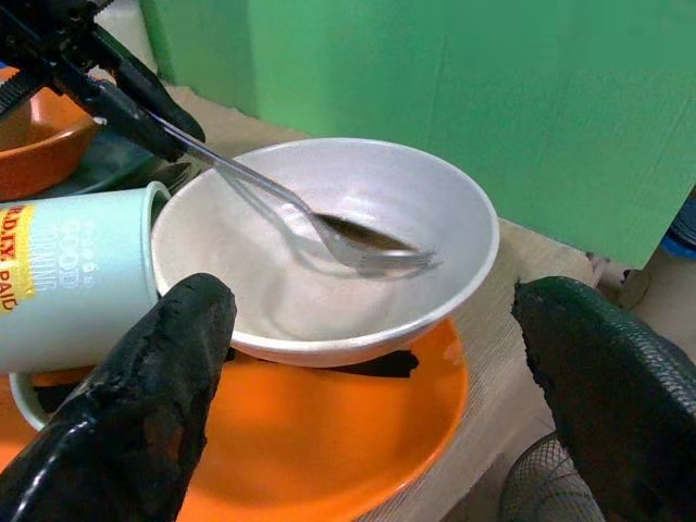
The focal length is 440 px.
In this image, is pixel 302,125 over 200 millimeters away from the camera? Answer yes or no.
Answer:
Yes
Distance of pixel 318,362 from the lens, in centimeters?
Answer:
16.7 centimeters
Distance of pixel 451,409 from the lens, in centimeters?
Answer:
18.3 centimeters
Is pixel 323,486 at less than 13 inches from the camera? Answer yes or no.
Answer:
Yes
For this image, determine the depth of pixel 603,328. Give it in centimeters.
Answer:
7.3 centimeters
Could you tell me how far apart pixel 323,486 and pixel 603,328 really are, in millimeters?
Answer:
128 millimeters
